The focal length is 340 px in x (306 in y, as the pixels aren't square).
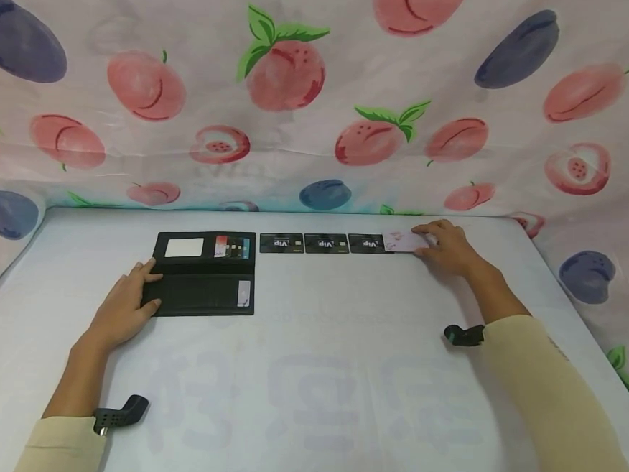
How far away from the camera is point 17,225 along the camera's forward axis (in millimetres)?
564

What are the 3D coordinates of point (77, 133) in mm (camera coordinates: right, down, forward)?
(-341, -164, 471)

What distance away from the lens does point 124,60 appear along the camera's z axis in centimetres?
39.6

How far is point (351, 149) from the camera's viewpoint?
55.4 cm

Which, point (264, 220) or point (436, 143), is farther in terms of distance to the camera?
point (264, 220)

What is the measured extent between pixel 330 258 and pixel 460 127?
32.5 centimetres

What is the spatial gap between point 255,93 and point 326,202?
287 mm

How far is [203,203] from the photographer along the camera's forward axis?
681mm

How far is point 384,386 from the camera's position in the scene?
0.512m

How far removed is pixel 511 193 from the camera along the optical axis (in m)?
0.706

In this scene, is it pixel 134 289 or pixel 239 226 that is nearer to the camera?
pixel 134 289

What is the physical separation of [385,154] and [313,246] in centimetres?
22.9

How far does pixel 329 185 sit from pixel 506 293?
342 mm

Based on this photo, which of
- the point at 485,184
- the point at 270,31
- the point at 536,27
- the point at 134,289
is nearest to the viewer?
the point at 270,31

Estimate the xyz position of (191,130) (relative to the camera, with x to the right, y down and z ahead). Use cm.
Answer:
(-18.2, -17.2, 49.5)

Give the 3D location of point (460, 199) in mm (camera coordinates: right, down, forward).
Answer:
(294, -82, 726)

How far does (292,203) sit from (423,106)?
12.20 inches

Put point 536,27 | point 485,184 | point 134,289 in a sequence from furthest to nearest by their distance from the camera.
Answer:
point 485,184 > point 134,289 > point 536,27

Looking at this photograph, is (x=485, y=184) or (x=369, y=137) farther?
(x=485, y=184)

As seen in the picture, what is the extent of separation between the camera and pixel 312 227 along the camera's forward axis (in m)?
0.709

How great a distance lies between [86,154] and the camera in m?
0.498

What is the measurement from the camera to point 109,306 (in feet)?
1.581

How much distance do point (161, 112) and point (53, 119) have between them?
0.156 m
